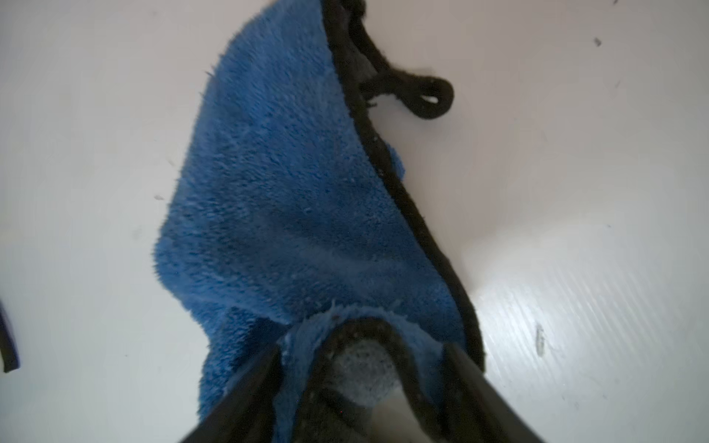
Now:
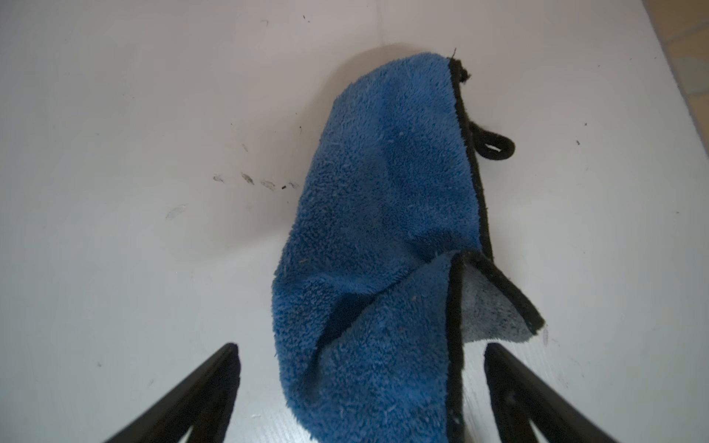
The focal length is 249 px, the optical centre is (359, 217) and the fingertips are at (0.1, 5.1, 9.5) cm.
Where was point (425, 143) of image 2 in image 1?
[296, 127]
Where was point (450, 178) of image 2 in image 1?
[340, 167]
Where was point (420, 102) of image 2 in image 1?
[282, 69]
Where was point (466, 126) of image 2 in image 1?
[356, 87]
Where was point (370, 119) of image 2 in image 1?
[227, 108]
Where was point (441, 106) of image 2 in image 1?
[312, 67]
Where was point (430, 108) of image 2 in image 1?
[298, 74]
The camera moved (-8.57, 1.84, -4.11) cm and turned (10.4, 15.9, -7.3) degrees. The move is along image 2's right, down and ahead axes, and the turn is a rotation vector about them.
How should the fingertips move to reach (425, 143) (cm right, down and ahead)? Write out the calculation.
In image 1: (296, 127)
Lens distortion: small
Corrected for the turn = (296, 127) rotated by (-10.4, -15.9, 7.3) degrees = (231, 157)
Disparity in x = 231 - 425 = -194 px
Pixels from centre = 231 - 359 = -128 px
Depth = (focal length · move right - pixels from centre · move ahead) / disparity = (249 · (-8.57) - (-128) · (-4.11)) / (-194) = (-2133.93 - 526.08) / (-194) = -2660.01 / (-194) = 13.7 cm
Right of the camera ≈ 3.6 cm
Down from the camera ≈ -3.8 cm
From the fingertips = (right, down, depth) - fingertips = (3.6, -3.8, 13.7) - (0.1, 5.1, 9.5) = (3.5, -8.9, 4.2) cm
Would closing now pinch that exact spot? no
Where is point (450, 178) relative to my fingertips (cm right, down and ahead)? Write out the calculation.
In image 1: (340, 167)
Lens distortion: small
Corrected for the turn = (340, 167) rotated by (-10.4, -15.9, 7.3) degrees = (272, 205)
Disparity in x = 272 - 450 = -178 px
Pixels from centre = 272 - 359 = -87 px
Depth = (focal length · move right - pixels from centre · move ahead) / disparity = (249 · (-8.57) - (-87) · (-4.11)) / (-178) = (-2133.93 - 357.57) / (-178) = -2491.5 / (-178) = 14.0 cm
Right of the camera ≈ 5.1 cm
Down from the camera ≈ -2.0 cm
From the fingertips = (right, down, depth) - fingertips = (5.1, -2.0, 14.0) - (0.1, 5.1, 9.5) = (5.0, -7.1, 4.5) cm
Would closing now pinch that exact spot? no
